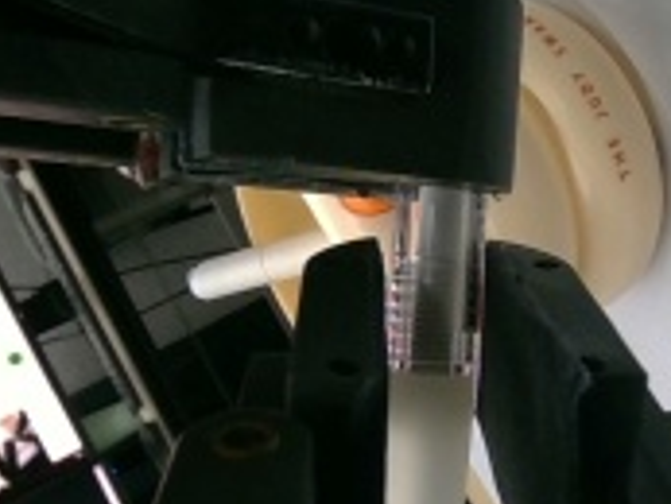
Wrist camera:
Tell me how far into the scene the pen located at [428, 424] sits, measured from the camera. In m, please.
approximately 0.089 metres
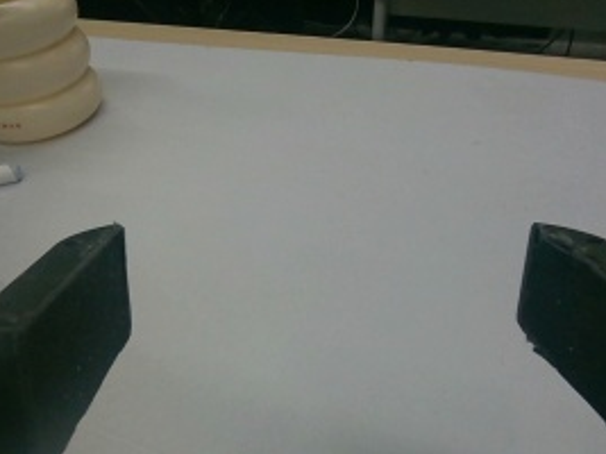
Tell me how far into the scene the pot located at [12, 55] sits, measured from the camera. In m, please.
approximately 0.319 metres
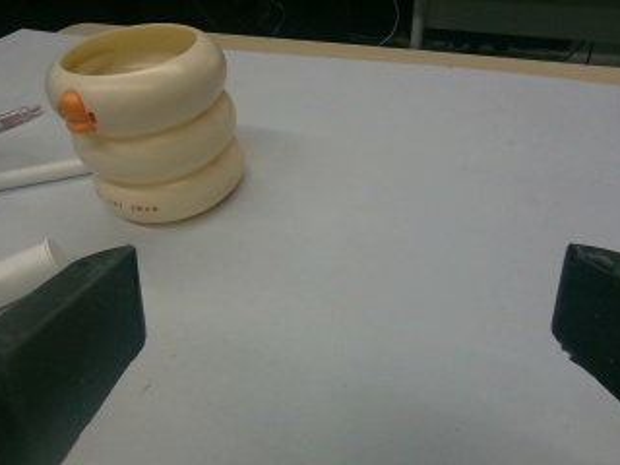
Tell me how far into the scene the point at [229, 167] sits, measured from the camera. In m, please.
approximately 0.275 metres
